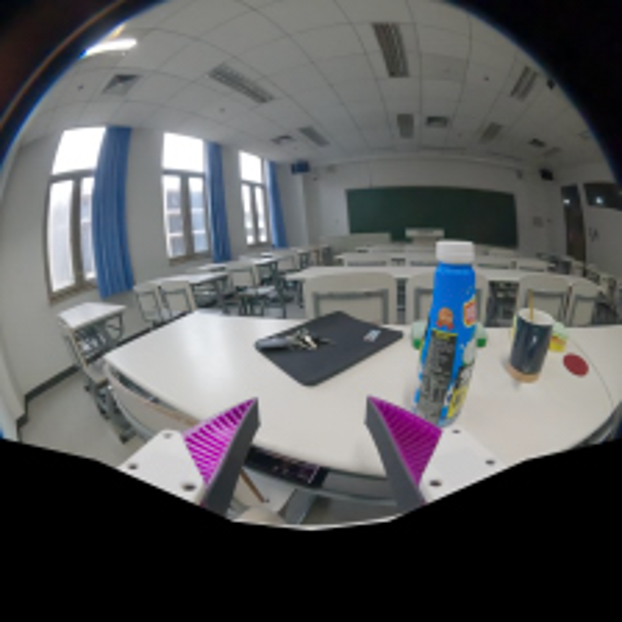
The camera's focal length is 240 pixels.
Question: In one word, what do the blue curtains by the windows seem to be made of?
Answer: Fabric

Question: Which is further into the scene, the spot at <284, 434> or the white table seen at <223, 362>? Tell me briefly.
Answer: the white table seen at <223, 362>

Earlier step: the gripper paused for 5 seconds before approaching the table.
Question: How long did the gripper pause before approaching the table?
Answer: 5 seconds

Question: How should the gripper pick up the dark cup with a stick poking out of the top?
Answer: Grip its sides gently, keeping it upright.

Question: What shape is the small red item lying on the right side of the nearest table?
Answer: It is round and flat, like a disc.

